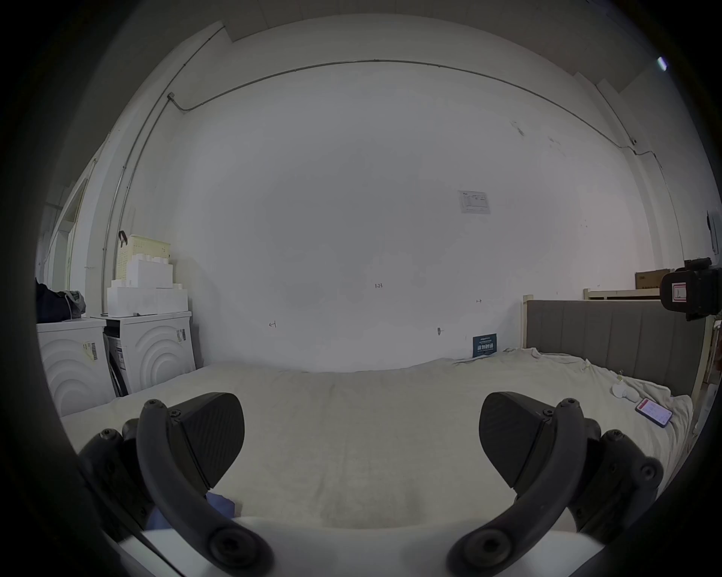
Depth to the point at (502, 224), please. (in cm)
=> Its depth is about 117.3 centimeters.
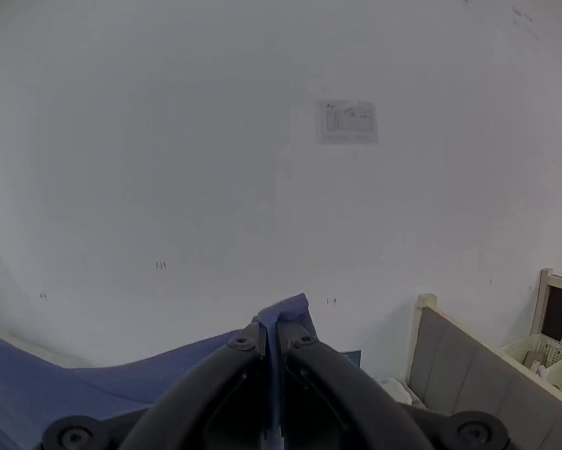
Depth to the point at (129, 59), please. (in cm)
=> Its depth is about 86.3 centimeters.
